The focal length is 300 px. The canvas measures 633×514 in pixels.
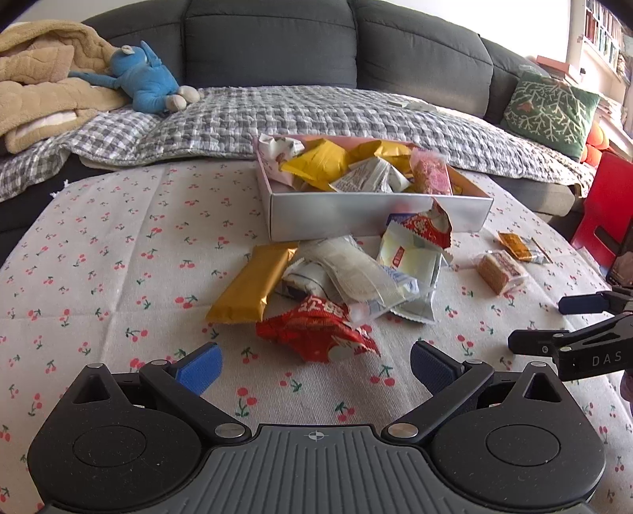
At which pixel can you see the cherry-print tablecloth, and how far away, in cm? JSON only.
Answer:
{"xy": [119, 253], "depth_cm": 23.3}

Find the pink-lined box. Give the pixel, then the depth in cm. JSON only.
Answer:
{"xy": [356, 214], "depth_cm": 25.6}

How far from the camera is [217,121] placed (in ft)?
1.363

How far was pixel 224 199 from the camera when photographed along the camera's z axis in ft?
1.055

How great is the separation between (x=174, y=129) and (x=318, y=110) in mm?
248

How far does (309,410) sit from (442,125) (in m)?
0.556

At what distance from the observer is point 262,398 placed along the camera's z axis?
154mm

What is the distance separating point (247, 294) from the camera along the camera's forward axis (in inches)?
7.63

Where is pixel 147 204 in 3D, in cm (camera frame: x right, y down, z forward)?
(-20.1, -8.1, 30.1)

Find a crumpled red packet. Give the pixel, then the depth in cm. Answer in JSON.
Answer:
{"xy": [317, 332], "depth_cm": 15.8}

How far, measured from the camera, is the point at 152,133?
413mm

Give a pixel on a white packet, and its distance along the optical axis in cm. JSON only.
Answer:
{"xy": [348, 269], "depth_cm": 18.9}

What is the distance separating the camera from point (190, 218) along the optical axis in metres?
0.285

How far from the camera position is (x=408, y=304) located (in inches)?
7.79

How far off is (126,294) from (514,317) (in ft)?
1.054

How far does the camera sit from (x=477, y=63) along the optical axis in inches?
32.50

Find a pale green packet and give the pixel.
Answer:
[412,269]

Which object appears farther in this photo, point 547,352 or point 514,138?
point 514,138

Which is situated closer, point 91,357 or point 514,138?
point 91,357

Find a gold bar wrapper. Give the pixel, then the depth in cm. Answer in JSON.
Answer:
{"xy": [251, 283], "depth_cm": 20.5}

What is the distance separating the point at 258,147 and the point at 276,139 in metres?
0.022

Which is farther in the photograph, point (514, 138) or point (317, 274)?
point (514, 138)

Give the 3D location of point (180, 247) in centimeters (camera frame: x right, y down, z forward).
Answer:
(-12.5, -2.4, 25.0)
